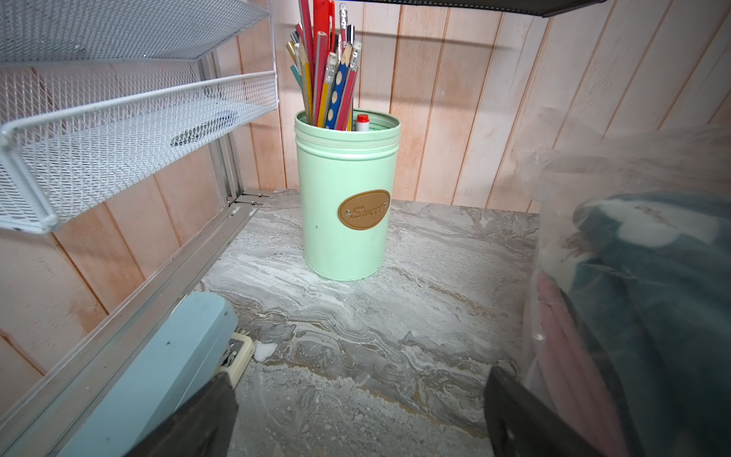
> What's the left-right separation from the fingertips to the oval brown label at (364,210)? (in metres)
Right 0.003 m
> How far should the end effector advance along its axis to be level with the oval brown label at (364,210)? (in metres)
0.173 m
